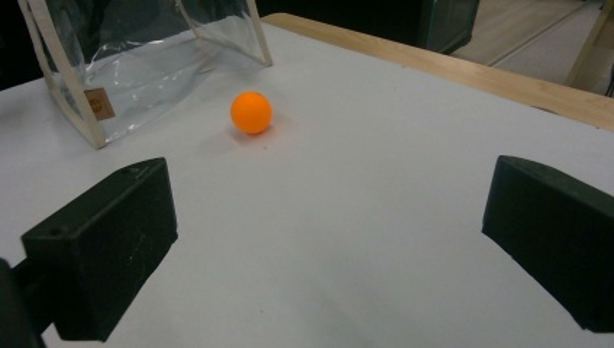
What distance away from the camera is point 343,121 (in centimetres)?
31.9

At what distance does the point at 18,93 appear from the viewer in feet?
1.472

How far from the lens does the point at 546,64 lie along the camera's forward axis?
1.727m

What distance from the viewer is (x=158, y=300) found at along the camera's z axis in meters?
0.197

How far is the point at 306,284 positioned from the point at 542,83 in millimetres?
369

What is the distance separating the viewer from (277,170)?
27.4 cm

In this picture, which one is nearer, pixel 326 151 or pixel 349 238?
pixel 349 238

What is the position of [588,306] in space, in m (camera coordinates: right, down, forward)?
(0.058, 0.027, 0.064)

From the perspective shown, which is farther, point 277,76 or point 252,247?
point 277,76

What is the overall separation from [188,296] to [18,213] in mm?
191

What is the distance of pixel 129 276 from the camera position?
6.9cm

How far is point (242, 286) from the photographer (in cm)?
19.8

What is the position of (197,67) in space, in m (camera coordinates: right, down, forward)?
(-0.156, -0.152, 0.450)

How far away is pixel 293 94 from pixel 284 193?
0.514ft

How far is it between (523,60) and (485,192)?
2025 millimetres

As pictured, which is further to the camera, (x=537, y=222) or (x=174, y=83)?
(x=174, y=83)

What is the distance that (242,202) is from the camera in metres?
0.252
